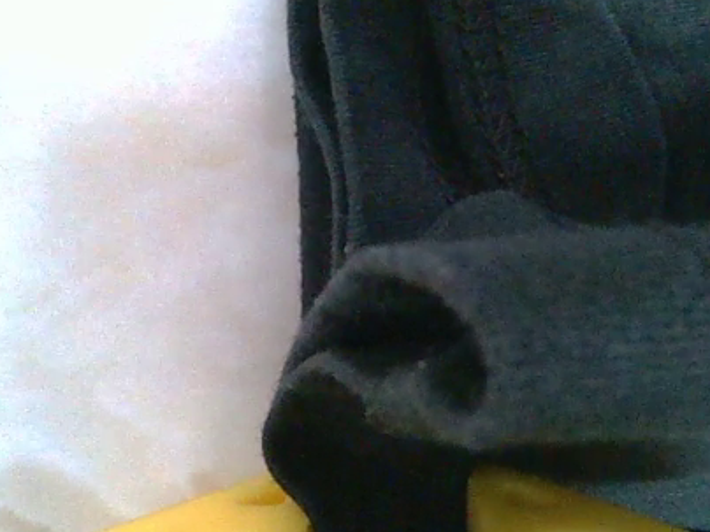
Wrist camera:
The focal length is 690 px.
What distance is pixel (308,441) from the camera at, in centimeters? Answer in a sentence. The estimated depth of pixel (308,441) from the camera is 7.2 cm.
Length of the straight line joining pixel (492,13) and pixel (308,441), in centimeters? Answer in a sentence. Taking depth into account, pixel (492,13) and pixel (308,441) are 5.2 cm apart.
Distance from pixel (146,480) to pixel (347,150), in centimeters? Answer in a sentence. The distance from pixel (347,150) to pixel (146,480) is 4.9 cm.
